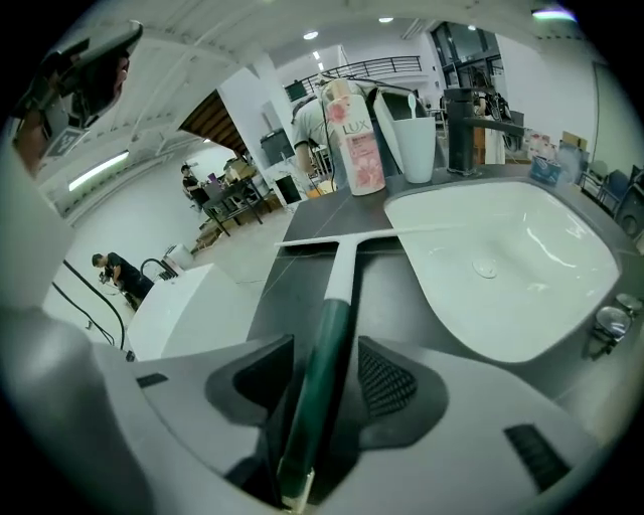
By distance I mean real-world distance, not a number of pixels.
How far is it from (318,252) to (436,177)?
295mm

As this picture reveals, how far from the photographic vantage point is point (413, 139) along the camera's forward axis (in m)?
0.20

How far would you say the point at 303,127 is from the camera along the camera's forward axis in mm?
666

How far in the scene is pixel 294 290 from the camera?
0.18 meters

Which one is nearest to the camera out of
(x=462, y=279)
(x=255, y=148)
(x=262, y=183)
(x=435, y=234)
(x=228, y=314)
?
(x=462, y=279)

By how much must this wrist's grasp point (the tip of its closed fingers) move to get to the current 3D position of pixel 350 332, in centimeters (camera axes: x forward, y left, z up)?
(2.1, -3.0, -1.2)

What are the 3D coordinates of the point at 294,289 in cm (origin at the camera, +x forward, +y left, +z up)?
(18.6, 3.8, -3.6)

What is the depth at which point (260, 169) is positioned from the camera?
8.382ft

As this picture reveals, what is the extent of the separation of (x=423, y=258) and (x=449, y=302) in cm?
5.8

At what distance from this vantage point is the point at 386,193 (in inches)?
10.63

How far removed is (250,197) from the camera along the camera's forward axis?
2.79 meters

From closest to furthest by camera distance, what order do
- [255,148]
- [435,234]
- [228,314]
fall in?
[435,234] < [228,314] < [255,148]

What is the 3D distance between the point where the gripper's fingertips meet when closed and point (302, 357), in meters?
0.04

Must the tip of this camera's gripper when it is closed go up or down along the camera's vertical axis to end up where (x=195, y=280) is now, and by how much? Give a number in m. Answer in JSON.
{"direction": "down", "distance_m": 0.071}

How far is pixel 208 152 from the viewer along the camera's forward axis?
353.7cm

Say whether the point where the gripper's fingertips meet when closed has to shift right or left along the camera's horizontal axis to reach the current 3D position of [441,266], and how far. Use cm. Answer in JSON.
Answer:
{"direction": "right", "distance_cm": 13.1}

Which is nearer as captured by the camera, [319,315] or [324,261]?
[319,315]

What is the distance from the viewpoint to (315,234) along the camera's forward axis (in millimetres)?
251

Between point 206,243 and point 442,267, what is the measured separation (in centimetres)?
415.1

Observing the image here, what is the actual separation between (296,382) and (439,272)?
0.568 ft

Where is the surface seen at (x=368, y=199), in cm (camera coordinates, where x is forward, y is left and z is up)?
(27.7, -8.6, 11.8)

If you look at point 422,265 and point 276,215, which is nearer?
point 422,265

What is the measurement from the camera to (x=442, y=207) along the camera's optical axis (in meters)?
0.20

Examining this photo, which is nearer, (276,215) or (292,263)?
(292,263)

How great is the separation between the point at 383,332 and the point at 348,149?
0.921 feet

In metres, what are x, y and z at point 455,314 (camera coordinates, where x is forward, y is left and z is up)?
(0.103, -0.113, -0.047)

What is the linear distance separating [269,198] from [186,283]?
2.43 meters
